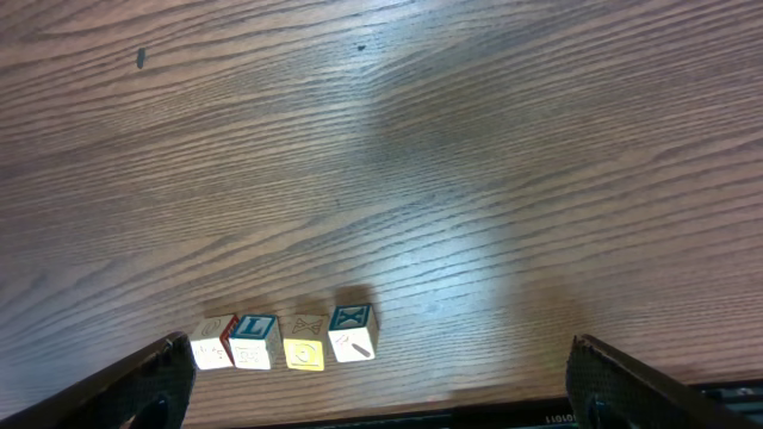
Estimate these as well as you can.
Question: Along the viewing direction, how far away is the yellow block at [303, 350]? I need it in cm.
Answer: 29.4 cm

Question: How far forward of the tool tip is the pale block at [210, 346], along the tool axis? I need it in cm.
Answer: 15.9 cm

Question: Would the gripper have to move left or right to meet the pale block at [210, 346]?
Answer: left

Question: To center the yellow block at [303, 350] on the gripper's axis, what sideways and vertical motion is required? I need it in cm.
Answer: 5.8 cm to the left, 14.7 cm down

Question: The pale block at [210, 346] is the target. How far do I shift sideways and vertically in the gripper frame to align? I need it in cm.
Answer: 13.3 cm to the left, 15.0 cm down

